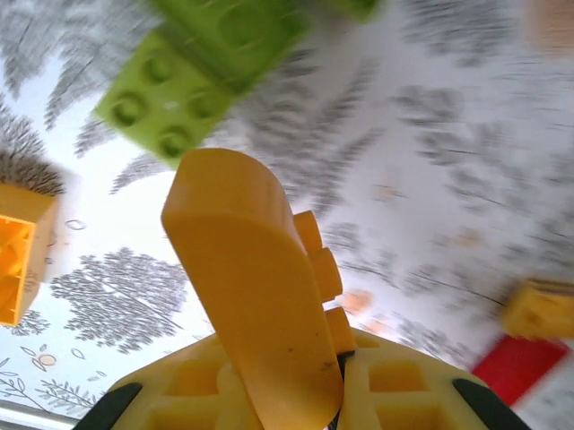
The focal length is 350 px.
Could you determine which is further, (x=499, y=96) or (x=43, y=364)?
(x=43, y=364)

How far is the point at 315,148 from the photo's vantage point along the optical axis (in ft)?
0.475

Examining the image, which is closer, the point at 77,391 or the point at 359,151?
the point at 359,151

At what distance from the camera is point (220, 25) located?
107mm

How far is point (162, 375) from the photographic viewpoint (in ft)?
0.217

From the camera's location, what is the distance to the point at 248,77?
0.116 m

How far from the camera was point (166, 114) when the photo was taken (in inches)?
4.26

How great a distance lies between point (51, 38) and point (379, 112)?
0.387ft

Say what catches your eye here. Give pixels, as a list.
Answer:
- small orange lego (318, 264)

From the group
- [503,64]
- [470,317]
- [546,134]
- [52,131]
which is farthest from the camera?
[470,317]

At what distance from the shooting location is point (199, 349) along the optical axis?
0.249 ft

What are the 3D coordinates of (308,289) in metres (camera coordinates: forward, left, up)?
(0.059, -0.003, -0.013)

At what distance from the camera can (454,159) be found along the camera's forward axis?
0.160 m

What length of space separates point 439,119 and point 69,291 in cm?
17.9

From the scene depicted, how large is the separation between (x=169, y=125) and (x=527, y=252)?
20.4 cm

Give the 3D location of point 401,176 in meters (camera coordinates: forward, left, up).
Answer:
(0.159, -0.051, 0.018)

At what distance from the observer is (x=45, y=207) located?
123 mm

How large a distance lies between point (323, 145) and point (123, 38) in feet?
0.265
